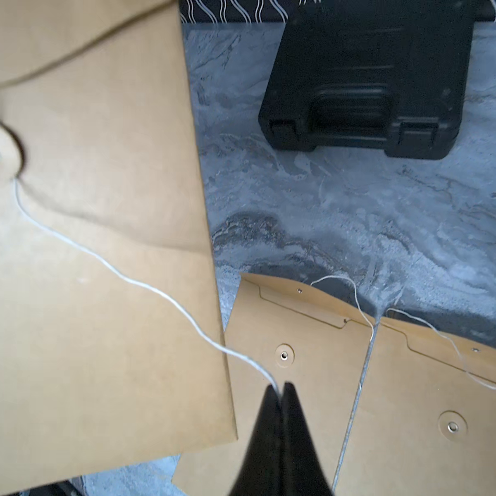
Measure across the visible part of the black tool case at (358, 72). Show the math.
True span ≈ 22.8 cm
Edges: (273, 67), (465, 80)
Span in the image = √((465 - 273)² + (80 - 67)²) = 192 px
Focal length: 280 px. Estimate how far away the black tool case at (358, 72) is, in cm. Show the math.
Distance from the camera = focal length × true span / span in the image = 280 × 22.8 / 192 = 33.2 cm
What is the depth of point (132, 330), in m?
0.146
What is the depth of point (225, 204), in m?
0.414
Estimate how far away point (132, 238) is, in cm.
13.4
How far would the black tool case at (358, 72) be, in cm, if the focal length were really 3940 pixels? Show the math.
Distance from the camera = focal length × true span / span in the image = 3940 × 22.8 / 192 = 467.9 cm
